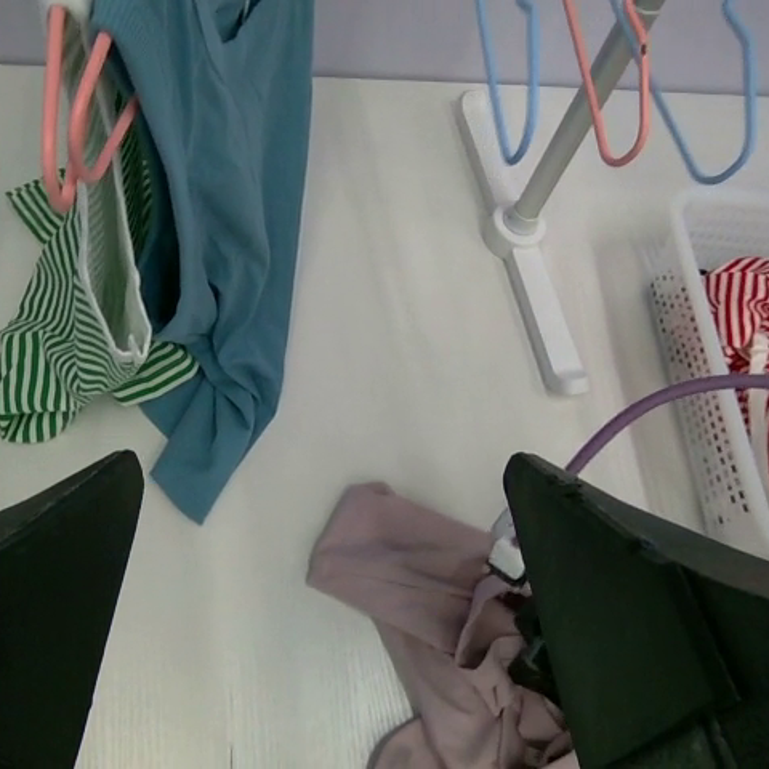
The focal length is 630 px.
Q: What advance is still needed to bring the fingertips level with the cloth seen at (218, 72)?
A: 21.7 cm or so.
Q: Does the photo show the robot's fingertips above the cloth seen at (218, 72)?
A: No.
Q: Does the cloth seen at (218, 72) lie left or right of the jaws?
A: Left, no doubt.
